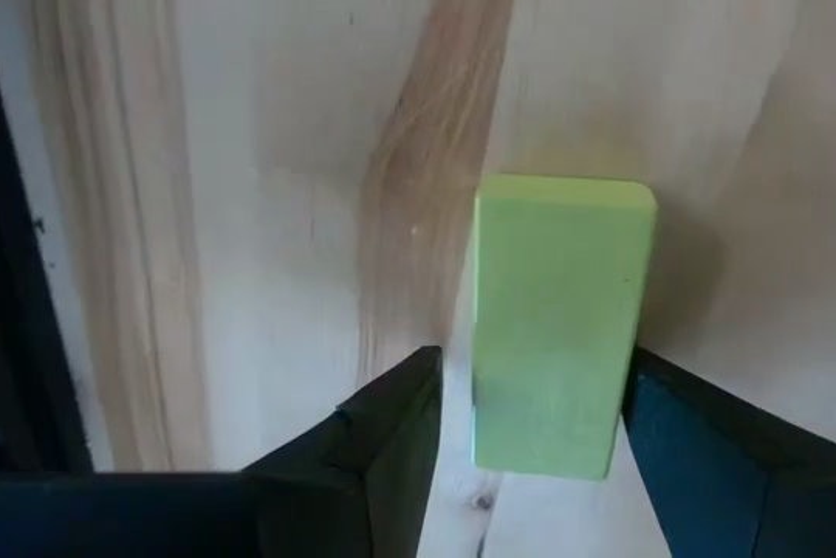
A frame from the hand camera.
will need to grip the light green block, how wide is it
Roughly is fine.
3 centimeters.
